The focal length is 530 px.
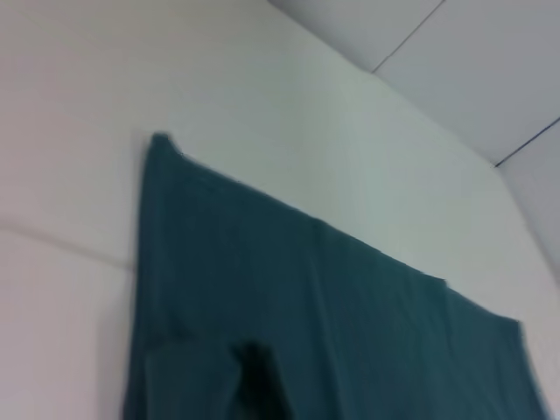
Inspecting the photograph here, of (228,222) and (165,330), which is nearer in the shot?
(165,330)

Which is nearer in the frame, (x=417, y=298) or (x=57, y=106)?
(x=57, y=106)

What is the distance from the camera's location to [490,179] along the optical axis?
3.376 ft

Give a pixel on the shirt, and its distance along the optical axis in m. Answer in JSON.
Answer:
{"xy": [289, 316], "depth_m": 0.402}

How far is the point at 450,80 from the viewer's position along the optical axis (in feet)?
3.139

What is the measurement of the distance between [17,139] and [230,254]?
0.162 meters

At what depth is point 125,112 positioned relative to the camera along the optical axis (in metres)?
0.422

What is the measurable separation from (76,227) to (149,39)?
0.840 ft

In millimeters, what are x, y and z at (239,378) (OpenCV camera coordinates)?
(-18, 87, 281)

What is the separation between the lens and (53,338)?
0.898 ft

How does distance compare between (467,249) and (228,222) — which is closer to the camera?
(228,222)

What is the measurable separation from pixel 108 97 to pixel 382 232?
12.84 inches

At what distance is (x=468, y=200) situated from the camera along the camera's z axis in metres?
0.867

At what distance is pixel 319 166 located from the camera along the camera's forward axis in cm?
58.9

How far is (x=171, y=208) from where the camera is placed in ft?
1.260

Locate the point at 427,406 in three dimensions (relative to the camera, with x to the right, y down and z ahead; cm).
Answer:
(13.0, 16.3, 45.6)

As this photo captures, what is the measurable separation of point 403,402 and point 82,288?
27.5cm

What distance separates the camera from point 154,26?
0.533 m
